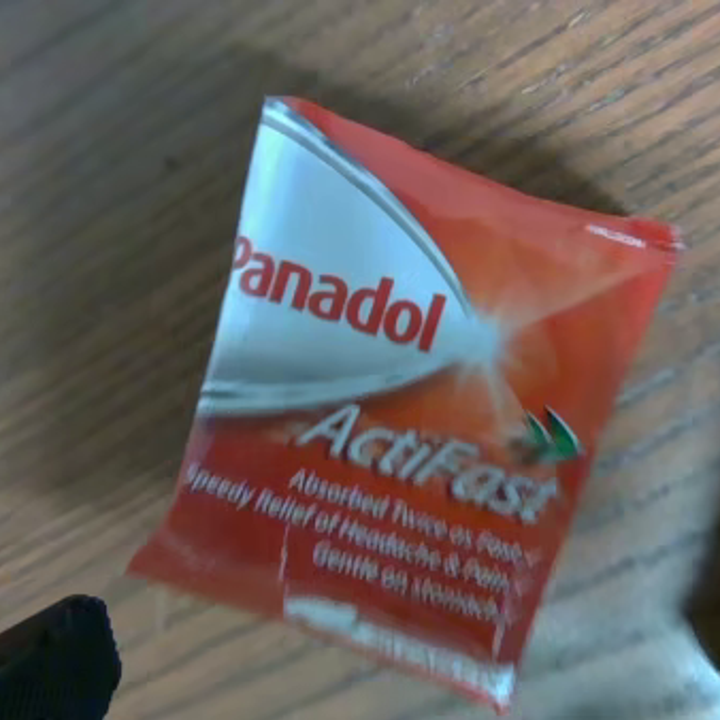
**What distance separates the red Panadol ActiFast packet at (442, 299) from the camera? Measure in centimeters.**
11.1 cm.

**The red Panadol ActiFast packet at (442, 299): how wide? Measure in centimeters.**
6.5 cm.

